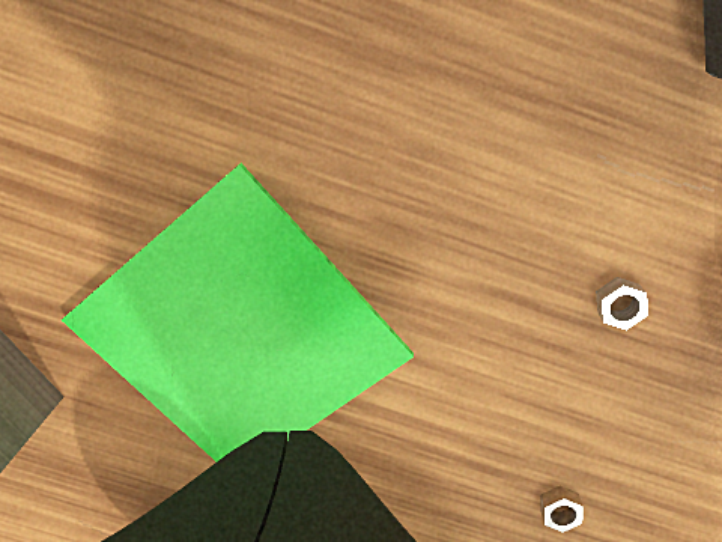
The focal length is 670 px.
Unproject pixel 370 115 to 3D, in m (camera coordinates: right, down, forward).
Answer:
(0.002, -0.032, 0.138)

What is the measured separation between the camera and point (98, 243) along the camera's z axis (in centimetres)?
15.3

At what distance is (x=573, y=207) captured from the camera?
14.3cm

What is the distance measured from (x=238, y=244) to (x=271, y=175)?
0.017 m

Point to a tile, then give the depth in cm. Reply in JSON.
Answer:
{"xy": [238, 322], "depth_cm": 15.6}

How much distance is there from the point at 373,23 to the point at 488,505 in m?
0.123

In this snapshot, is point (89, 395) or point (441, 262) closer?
point (441, 262)

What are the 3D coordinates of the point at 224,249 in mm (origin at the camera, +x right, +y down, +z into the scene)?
(-30, -5, 149)

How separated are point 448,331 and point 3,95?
0.360 ft

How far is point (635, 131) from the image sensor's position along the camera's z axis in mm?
136

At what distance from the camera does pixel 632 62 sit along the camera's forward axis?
13.0 cm

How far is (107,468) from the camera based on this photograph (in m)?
0.179

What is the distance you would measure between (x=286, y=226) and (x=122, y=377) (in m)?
0.060

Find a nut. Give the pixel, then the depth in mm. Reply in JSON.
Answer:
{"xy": [629, 312], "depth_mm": 149}

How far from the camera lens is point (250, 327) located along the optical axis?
0.157 meters

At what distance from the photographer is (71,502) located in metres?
0.184

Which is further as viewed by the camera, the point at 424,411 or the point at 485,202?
the point at 424,411

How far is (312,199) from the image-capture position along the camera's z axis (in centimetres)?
14.6
